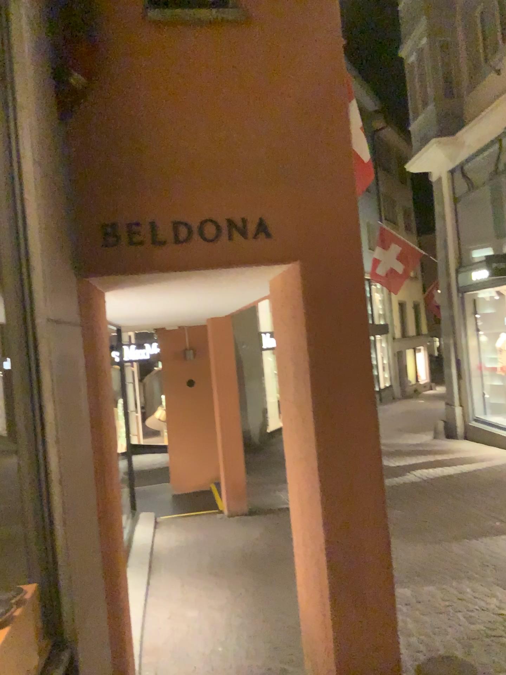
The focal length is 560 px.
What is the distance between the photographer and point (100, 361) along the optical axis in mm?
2543

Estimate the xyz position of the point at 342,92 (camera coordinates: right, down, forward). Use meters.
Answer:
(0.40, -1.05, 2.48)

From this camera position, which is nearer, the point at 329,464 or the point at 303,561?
the point at 329,464

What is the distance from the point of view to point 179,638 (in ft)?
11.9

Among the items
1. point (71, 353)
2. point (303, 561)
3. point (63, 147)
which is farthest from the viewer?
point (303, 561)

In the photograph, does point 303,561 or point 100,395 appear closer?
point 100,395

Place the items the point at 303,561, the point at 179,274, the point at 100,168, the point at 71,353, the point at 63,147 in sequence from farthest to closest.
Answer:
the point at 303,561 → the point at 179,274 → the point at 100,168 → the point at 63,147 → the point at 71,353

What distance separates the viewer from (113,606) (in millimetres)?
2361

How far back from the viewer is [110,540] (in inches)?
92.1

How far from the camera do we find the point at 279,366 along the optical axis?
2830 millimetres

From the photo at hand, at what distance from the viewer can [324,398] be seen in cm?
242

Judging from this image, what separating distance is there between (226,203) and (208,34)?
0.72m

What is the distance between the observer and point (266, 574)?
472 cm

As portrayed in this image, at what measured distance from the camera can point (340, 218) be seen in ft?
8.00

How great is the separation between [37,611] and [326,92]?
7.39 ft

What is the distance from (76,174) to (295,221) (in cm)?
92

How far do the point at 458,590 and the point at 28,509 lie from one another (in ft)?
11.7

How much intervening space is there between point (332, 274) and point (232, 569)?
3389 millimetres

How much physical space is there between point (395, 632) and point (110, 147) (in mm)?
2443

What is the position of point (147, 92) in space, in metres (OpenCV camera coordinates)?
(-0.43, -0.99, 2.34)

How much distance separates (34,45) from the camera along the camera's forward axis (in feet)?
6.10

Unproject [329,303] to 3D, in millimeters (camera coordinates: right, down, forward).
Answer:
(336, -116, 2430)

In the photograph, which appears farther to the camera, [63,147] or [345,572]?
[345,572]
